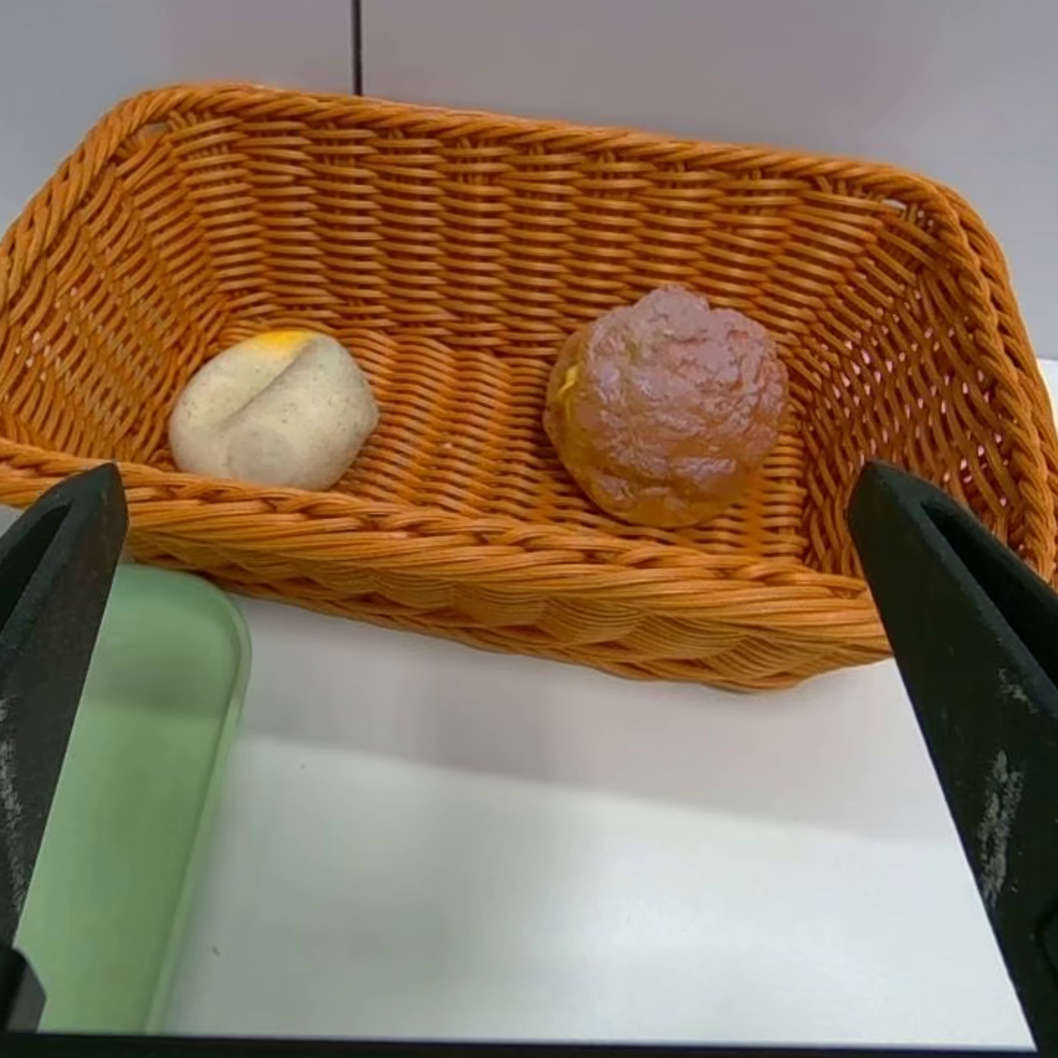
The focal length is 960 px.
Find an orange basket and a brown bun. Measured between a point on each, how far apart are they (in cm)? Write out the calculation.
Orange basket: pixel (435, 232), depth ≈ 35.4 cm
Brown bun: pixel (664, 401), depth ≈ 28.3 cm
Difference in the image plane ≈ 9.8 cm
Depth difference = 35.4 - 28.3 = 7.1 cm
Distance = sqrt(difference in the image plane^2 + depth difference^2) = sqrt(9.8^2 + 7.1^2) = 12.1 cm
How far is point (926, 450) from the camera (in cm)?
27.5
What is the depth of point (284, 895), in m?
0.26
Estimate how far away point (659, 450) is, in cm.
28.8
